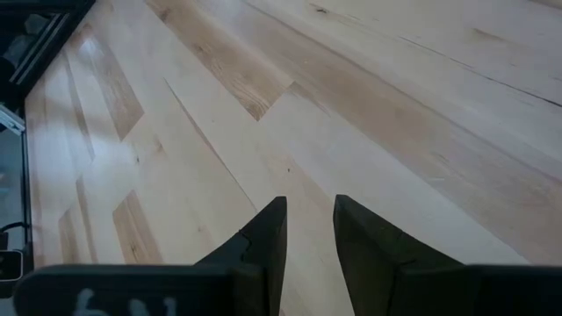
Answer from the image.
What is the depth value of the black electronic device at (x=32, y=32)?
~56.2 cm

